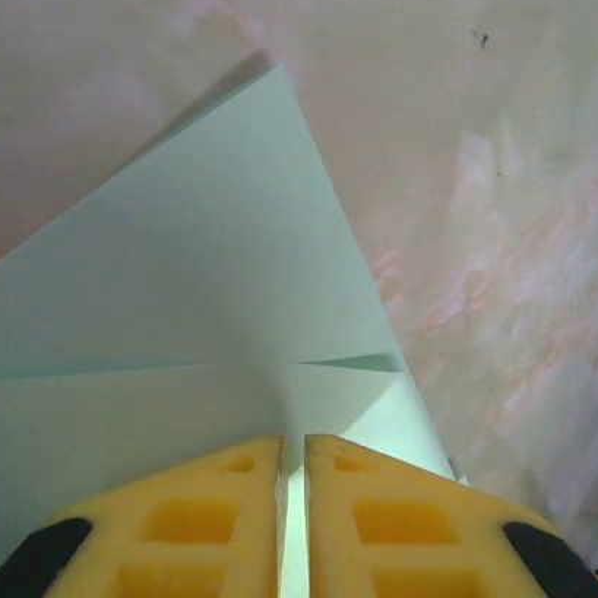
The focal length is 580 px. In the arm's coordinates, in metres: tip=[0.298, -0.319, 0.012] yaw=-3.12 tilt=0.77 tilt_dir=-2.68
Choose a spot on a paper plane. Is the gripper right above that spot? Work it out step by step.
Paper plane: at (201, 291)
Where the gripper would land: (293, 426)
Gap right in the image ~ -0.018 m
Gap up in the image ~ 0.026 m
Image right, in the arm's axes = (cos(yaw), sin(yaw)) = (cos(-3.12), sin(-3.12)) = (-1.000, -0.022)
Image up, in the arm's axes = (-sin(yaw), cos(yaw)) = (0.022, -1.000)
Move = gap right * image right + gap up * image up = -0.018 * (-1.000, -0.022) + 0.026 * (0.022, -1.000) = (0.019, -0.026) m
Goal = tip + move = (0.298, -0.319) + (0.019, -0.026) = (0.317, -0.345) m
Length of the move = sqrt(0.019**2 + (-0.026)**2) = 0.032 m
Lined up (within 0.02 m)? 0.032 >= 0.02, so no
